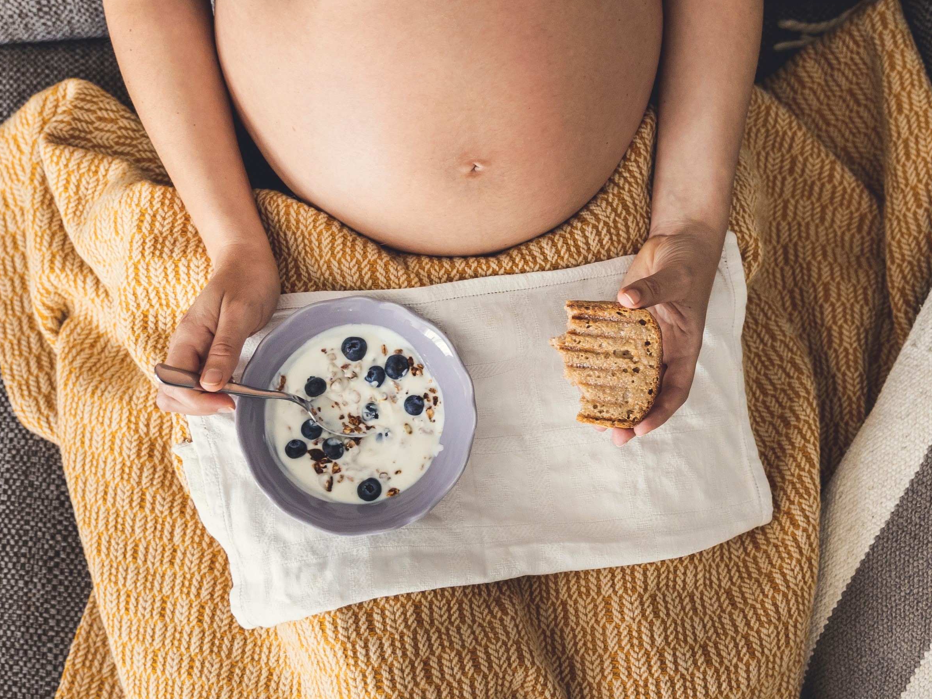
- Is the purple ceramic bowl at (448, 437)'s width bigger than 40 cm?
[A] No
[B] Yes
- A
- open gripper how much for the toasted bread slice at (611, 360)?
[A] 4.6 cm
[B] 9.2 cm
- B
- What's the depth of the metal spoon at (242, 390) in this frame?
[A] 356.7 cm
[B] 68.9 cm
[C] 206.2 cm
[D] 119.2 cm
- B
- What's the range from the camera to the folded white cloth at (513, 463)?
[A] 78.8 cm
[B] 141.5 cm
[C] 43.9 cm
[D] 24.4 cm
- A
